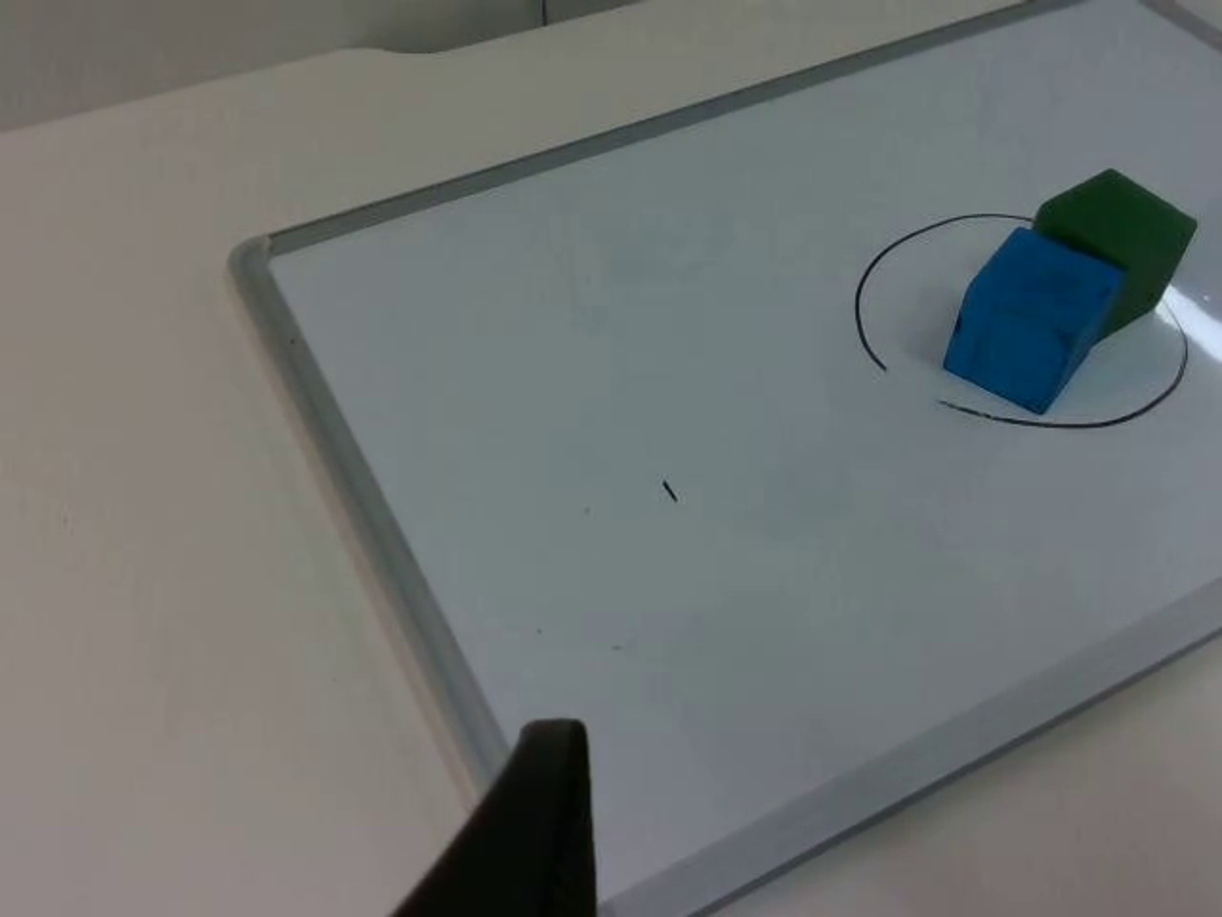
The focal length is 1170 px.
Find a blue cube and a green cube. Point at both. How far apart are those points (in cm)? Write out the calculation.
Blue cube: pixel (1037, 304), depth ≈ 48.1 cm
Green cube: pixel (1104, 218), depth ≈ 51.3 cm
Difference in the image plane ≈ 5.8 cm
Depth difference = 51.3 - 48.1 = 3.2 cm
Straight-line distance = √(difference in the image plane² + depth difference²) = √(5.8² + 3.2²) = 6.6 cm
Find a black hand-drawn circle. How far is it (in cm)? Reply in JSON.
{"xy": [860, 297], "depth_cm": 56.1}
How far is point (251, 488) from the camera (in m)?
0.492
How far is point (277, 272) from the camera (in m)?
0.580
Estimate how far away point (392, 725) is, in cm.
42.1
